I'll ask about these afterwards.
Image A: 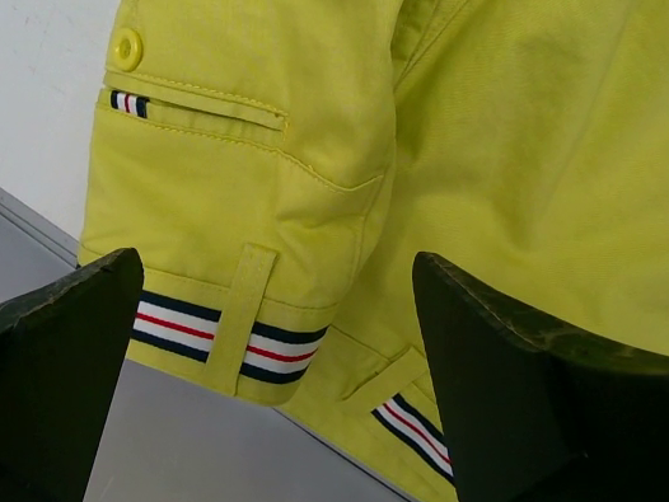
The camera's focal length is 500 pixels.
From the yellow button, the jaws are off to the right as seen in the photo.
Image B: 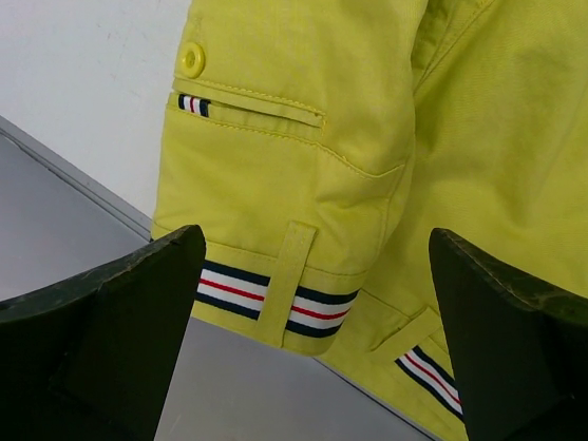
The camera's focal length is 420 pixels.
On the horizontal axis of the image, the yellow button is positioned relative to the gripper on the left.
